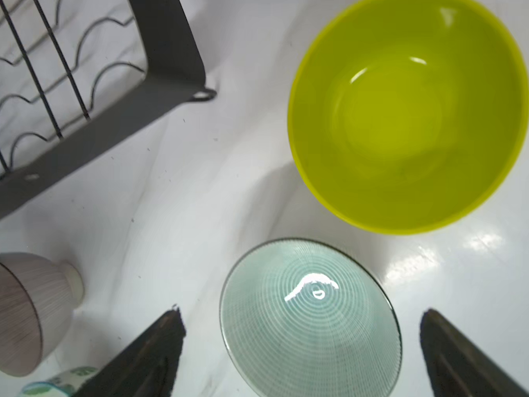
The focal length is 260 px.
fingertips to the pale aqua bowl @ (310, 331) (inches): 5.2
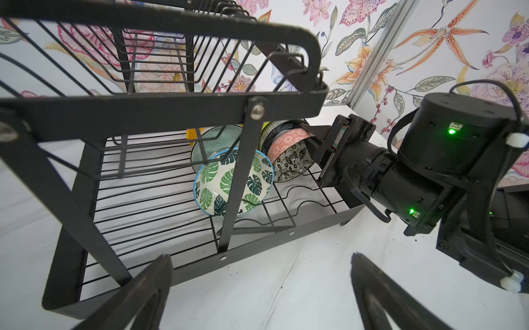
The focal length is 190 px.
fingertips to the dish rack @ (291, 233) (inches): 6.8
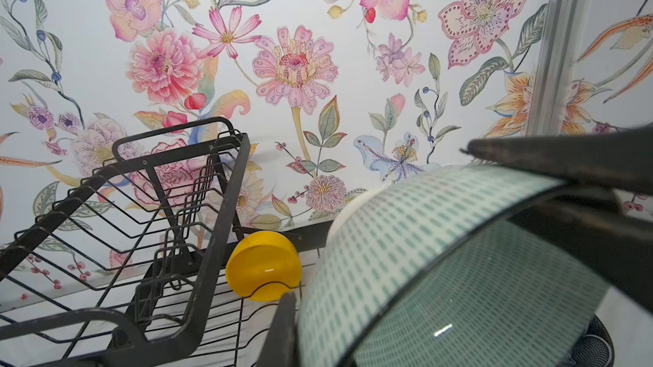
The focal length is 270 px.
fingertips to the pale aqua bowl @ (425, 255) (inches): 2.2
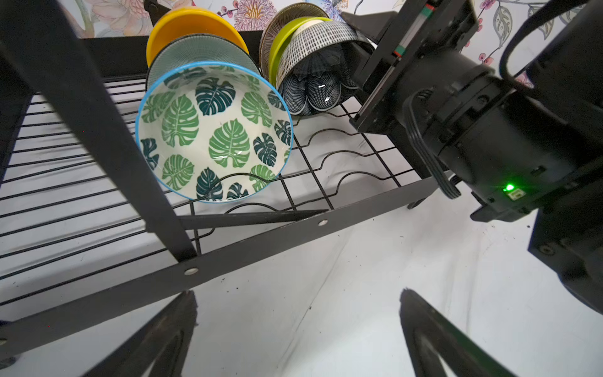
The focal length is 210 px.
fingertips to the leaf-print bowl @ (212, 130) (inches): 7.0
